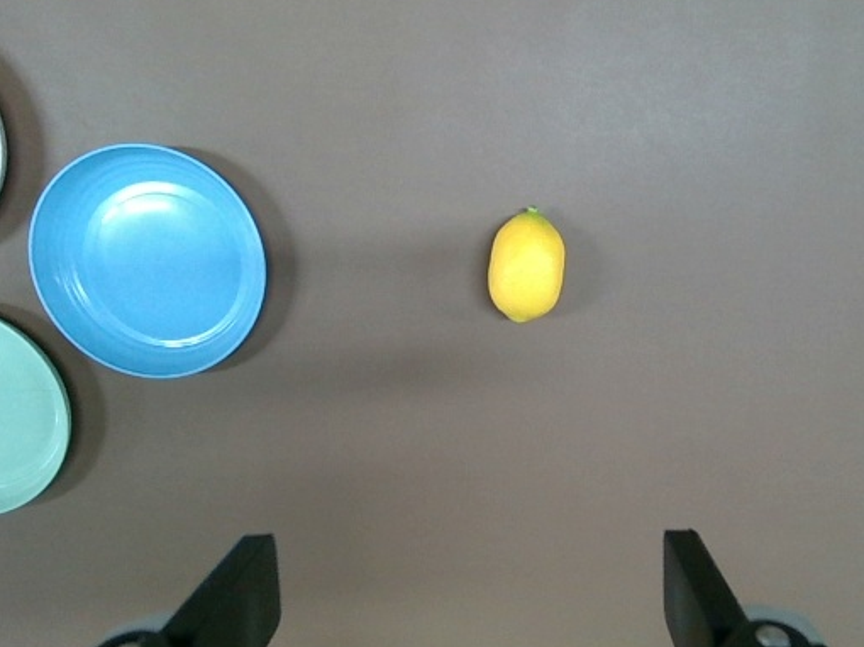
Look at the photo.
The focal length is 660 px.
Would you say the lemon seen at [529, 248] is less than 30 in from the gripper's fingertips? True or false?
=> True
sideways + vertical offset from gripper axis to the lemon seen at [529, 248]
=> 1.0 in to the right, 2.4 in up
